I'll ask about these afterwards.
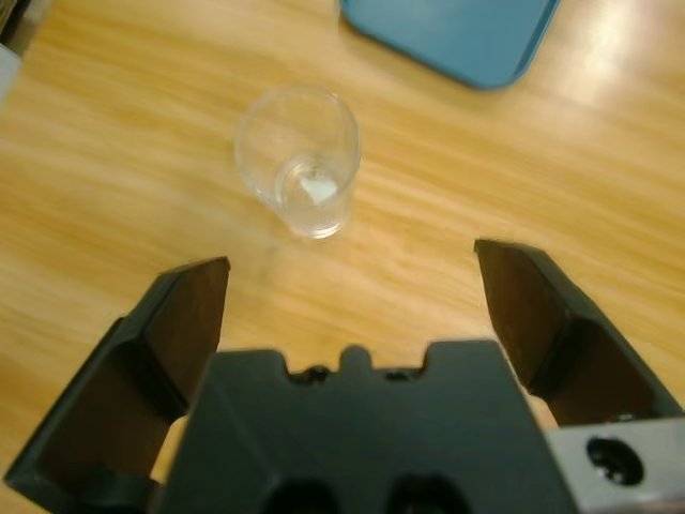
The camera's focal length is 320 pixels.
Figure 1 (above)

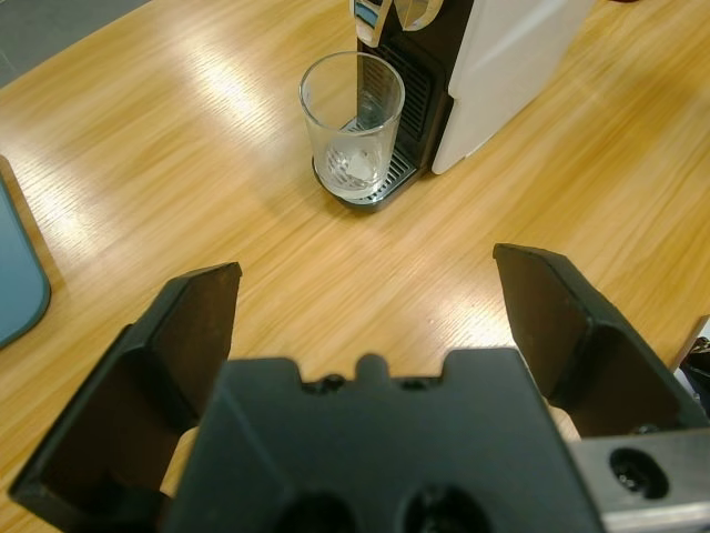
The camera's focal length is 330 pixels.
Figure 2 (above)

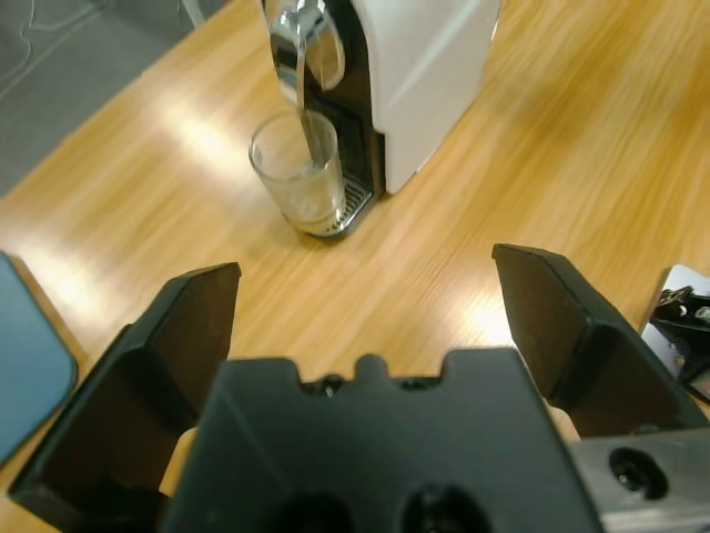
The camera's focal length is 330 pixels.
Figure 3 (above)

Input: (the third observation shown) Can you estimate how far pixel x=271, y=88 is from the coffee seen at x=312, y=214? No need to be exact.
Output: 25 cm.
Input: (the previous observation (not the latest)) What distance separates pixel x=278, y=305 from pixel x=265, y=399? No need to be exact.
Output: 25 cm.
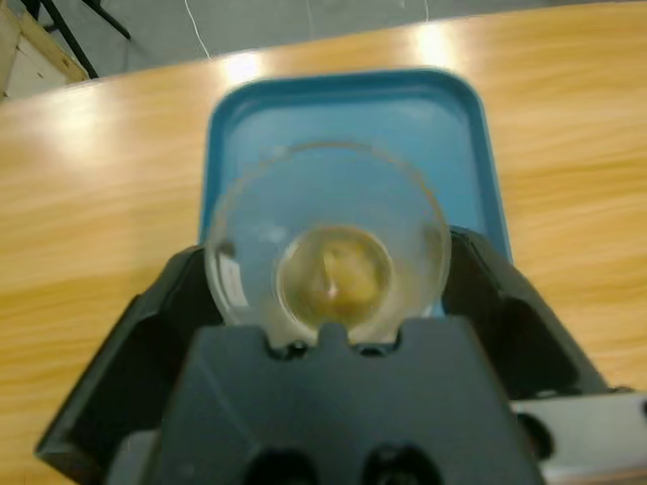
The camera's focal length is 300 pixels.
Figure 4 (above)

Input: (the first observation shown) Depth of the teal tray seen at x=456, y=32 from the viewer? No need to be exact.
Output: 27 cm.
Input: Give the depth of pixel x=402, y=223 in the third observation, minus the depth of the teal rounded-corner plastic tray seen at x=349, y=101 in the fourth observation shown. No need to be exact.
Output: 16 cm.
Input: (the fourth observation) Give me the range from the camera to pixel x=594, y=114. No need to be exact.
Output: 19 cm.
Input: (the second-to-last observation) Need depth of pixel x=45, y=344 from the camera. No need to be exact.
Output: 33 cm.
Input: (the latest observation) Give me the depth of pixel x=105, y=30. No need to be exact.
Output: 129 cm.
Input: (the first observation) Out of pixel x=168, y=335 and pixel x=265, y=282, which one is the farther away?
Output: Pixel x=265, y=282.
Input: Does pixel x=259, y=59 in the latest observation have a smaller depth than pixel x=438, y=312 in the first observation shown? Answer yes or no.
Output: Yes.
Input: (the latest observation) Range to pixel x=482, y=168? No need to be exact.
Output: 18 cm.
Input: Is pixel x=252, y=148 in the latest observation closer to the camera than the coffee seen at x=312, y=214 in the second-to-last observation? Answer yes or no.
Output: Yes.
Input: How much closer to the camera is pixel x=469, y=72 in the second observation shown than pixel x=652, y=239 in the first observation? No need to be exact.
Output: 4 cm.
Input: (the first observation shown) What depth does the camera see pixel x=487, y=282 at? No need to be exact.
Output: 11 cm.
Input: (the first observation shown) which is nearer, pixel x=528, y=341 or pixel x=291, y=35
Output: Pixel x=528, y=341.
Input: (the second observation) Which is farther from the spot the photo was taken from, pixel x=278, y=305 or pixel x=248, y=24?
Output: Pixel x=248, y=24.
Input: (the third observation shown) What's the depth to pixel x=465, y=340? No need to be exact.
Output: 31 cm.
